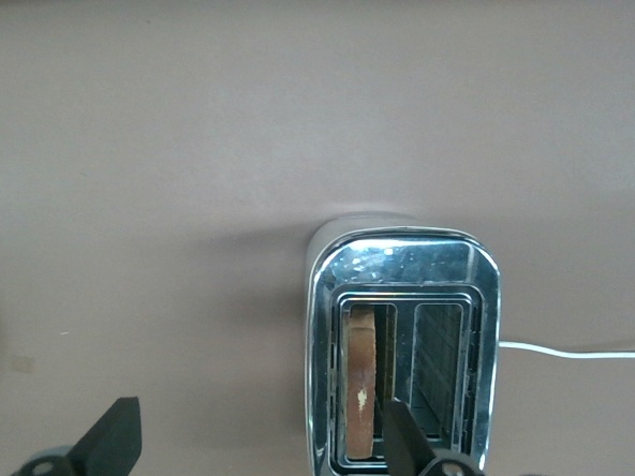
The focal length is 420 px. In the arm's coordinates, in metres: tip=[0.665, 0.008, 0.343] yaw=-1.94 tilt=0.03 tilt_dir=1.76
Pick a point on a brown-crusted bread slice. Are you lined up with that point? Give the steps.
Brown-crusted bread slice: pixel (362, 375)
Where the gripper would land: (291, 269)
Offset right in the image ~ 0.056 m
Offset up in the image ~ -0.039 m
Image right, in the arm's axes = (cos(yaw), sin(yaw)) = (cos(-1.94), sin(-1.94)) = (-0.361, -0.933)
Image up, in the arm's axes = (-sin(yaw), cos(yaw)) = (0.933, -0.361)
Move = offset right * image right + offset up * image up = 0.056 * (-0.361, -0.933) + (-0.039) * (0.933, -0.361) = (-0.057, -0.038) m
Target = tip + move = (0.665, 0.008) + (-0.057, -0.038) = (0.608, -0.030) m
Distance to move = sqrt((-0.057)**2 + (-0.038)**2) = 0.069 m
Lined up (within 0.02 m)? 0.069 >= 0.02, so no
